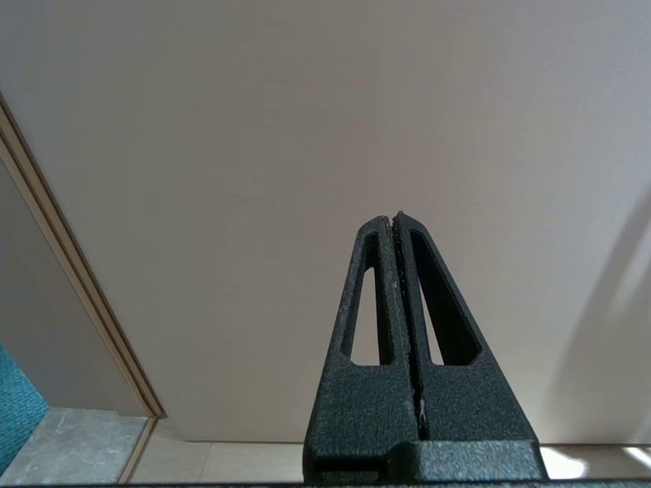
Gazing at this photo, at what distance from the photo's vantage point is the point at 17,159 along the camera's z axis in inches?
22.49

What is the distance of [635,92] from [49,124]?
0.64m

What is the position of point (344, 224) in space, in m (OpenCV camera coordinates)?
(0.026, -0.025, 0.564)

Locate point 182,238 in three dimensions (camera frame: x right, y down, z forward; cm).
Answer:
(-19.0, -0.7, 60.4)

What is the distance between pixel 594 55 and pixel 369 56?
0.22m

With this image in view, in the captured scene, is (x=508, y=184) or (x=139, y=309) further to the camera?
(x=139, y=309)

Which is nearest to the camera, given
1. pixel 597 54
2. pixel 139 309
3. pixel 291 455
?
pixel 597 54

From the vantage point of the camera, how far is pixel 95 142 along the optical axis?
53.6cm

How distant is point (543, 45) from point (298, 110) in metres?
0.26

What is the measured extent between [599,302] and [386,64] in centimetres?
44.7

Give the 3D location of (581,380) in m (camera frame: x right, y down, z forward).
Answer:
(0.424, 0.226, 0.702)

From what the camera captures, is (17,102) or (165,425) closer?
(17,102)

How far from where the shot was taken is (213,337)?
2.343 feet

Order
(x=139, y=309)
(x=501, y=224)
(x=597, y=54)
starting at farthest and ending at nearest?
(x=139, y=309) → (x=501, y=224) → (x=597, y=54)

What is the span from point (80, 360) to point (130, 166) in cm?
47.3

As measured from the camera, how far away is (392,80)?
18.01 inches

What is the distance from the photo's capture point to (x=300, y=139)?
0.51 m

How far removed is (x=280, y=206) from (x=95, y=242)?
0.886 ft

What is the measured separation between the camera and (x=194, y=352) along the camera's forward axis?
741 millimetres

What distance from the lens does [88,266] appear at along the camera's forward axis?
26.03 inches

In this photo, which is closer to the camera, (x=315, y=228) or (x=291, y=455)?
(x=315, y=228)

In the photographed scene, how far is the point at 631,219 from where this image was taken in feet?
1.72

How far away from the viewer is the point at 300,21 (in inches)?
17.15
